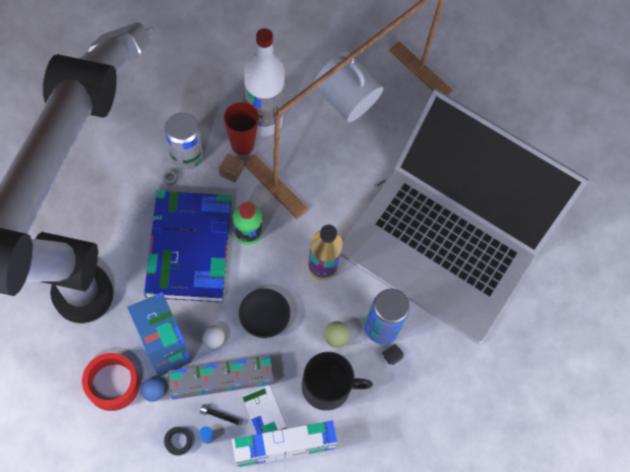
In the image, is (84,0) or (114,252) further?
(84,0)

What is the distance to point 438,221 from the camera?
1759mm

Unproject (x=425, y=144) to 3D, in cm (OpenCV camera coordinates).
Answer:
(21.7, -18.0, 173.4)

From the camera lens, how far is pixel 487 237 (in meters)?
1.75

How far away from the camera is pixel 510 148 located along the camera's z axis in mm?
1652

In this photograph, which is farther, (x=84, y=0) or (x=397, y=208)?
(x=84, y=0)

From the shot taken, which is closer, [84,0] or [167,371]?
[167,371]

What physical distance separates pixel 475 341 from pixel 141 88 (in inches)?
33.69

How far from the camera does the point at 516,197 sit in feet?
5.57

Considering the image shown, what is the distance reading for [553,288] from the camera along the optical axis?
1733 millimetres

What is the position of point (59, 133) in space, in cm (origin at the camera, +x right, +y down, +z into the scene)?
(-37.7, -15.2, 130.9)

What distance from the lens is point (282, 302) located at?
1677mm

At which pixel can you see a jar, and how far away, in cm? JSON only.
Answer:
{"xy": [387, 316], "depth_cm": 154.1}

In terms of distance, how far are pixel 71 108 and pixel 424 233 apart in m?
0.73

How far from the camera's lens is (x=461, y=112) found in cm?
166.2

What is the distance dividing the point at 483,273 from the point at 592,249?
0.769 ft

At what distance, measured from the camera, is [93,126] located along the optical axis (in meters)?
1.81

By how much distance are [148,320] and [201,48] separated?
0.68 metres

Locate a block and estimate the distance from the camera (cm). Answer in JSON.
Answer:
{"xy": [231, 168], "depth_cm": 175.3}
